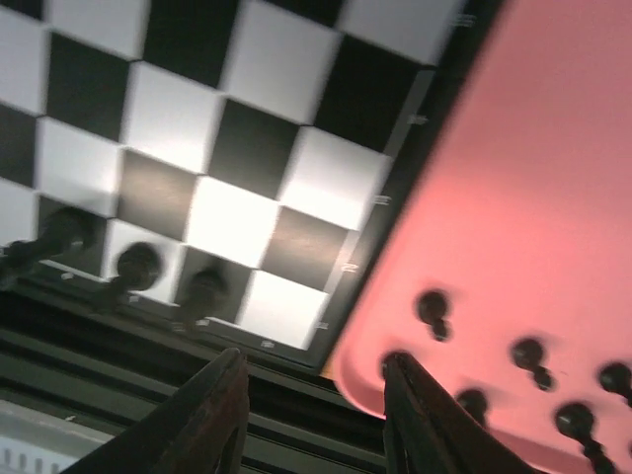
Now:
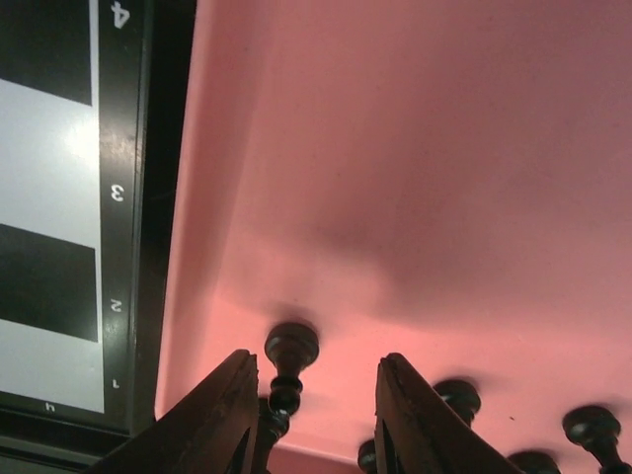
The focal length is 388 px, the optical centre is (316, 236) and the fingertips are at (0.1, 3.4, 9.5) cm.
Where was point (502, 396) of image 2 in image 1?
[559, 355]
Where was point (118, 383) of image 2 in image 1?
[328, 326]
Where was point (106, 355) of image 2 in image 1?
[330, 304]
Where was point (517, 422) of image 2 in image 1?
[568, 376]
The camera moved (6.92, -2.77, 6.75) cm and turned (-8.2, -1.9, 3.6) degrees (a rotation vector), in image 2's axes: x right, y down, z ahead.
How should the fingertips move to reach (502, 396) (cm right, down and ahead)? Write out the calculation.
Same point in image 1: (559, 355)
Lens distortion: small
Without the rotation = (559, 355) rotated by (8.2, 1.9, -3.6) degrees = (575, 283)
Parallax in y = 283 - 396 = -113 px
Pixels from centre = 283 - 236 = 47 px
Depth = (focal length * move down - pixels from centre * move ahead) / parallax = (388 * (-2.77) - 47 * 6.75) / (-113) = (-1074.76 - 317.25) / (-113) = -1392.01 / (-113) = 12.3 cm
Right of the camera = (x - centre x) * depth / focal length = (502 - 316) * 12.3 / 388 = 5.9 cm
Down from the camera = (y - centre y) * depth / focal length = (396 - 236) * 12.3 / 388 = 5.1 cm
Offset = (right, down, depth) - fingertips = (5.9, 5.1, 12.3) - (0.1, 3.4, 9.5) = (5.8, 1.7, 2.8) cm
Would the fingertips close on that exact spot? no
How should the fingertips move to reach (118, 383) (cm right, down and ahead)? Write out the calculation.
Same point in image 1: (328, 326)
Lens distortion: small
Without the rotation = (328, 326) rotated by (8.2, 1.9, -3.6) degrees = (344, 268)
Parallax in x = 344 - 118 = 226 px
Pixels from centre = 344 - 316 = 28 px
Depth = (focal length * move right - pixels from centre * move ahead) / parallax = (388 * 6.92 - 28 * 6.75) / 226 = (2684.96 - 189) / 226 = 2495.96 / 226 = 11.0 cm
Right of the camera = (x - centre x) * depth / focal length = (118 - 316) * 11.0 / 388 = -5.6 cm
Down from the camera = (y - centre y) * depth / focal length = (383 - 236) * 11.0 / 388 = 4.2 cm
Offset = (right, down, depth) - fingertips = (-5.6, 4.2, 11.0) - (0.1, 3.4, 9.5) = (-5.7, 0.8, 1.5) cm
Would the fingertips close on that exact spot? no
